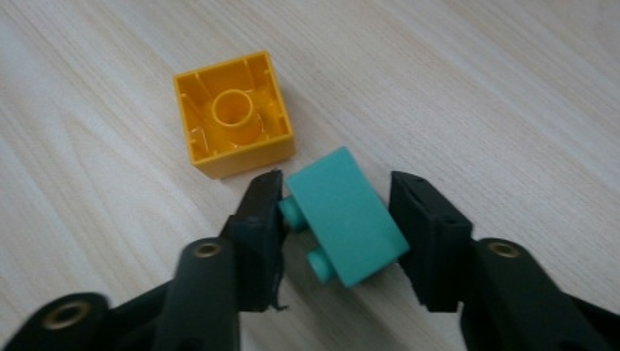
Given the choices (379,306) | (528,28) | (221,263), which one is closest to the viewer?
(221,263)

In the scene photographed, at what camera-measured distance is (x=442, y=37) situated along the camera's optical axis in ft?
0.430

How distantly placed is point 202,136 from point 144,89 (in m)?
0.042

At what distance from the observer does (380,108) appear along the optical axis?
12.3cm

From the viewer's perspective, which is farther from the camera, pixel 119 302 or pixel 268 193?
pixel 119 302

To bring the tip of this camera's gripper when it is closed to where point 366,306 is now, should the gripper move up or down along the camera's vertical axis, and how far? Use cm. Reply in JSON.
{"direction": "down", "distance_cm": 3.7}

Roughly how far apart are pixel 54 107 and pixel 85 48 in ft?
0.091

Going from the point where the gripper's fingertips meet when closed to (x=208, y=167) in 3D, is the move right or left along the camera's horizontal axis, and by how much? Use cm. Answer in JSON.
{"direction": "left", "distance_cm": 4.2}

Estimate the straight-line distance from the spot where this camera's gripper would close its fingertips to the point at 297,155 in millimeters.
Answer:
20

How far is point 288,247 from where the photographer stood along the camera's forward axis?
0.111m

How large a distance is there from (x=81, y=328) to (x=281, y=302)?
0.210 feet

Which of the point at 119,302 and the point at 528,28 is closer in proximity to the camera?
the point at 119,302

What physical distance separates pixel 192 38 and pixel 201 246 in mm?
100

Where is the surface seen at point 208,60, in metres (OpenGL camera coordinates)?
(-0.041, 0.047, -0.130)

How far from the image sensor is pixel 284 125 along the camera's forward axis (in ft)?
0.342

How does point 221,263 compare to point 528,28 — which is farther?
point 528,28

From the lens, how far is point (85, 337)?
5.0 centimetres

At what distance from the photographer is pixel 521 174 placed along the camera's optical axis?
0.116 m

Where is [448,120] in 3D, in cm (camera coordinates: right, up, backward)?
(5.3, 2.1, -12.2)

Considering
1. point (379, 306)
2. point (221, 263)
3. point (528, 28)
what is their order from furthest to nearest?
point (528, 28), point (379, 306), point (221, 263)

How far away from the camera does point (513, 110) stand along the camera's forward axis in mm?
122

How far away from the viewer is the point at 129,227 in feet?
0.371

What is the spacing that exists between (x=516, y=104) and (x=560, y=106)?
17mm

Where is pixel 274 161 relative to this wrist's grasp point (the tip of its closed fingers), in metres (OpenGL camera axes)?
(-0.022, 0.011, -0.004)

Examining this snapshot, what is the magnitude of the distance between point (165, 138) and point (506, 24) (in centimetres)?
14.7

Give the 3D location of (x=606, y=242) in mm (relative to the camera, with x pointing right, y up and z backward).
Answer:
(103, -23, -109)

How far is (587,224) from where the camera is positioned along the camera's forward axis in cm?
11.1
